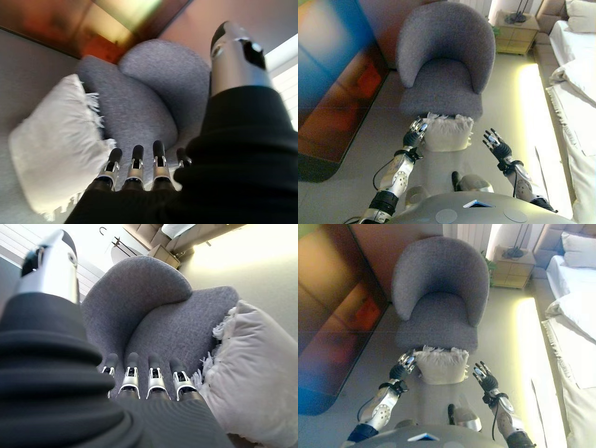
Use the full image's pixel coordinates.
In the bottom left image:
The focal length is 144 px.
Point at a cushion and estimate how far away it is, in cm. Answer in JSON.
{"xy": [253, 373], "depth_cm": 39.8}
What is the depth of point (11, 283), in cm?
89.0
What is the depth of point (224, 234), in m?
1.272
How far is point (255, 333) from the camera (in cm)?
42.1
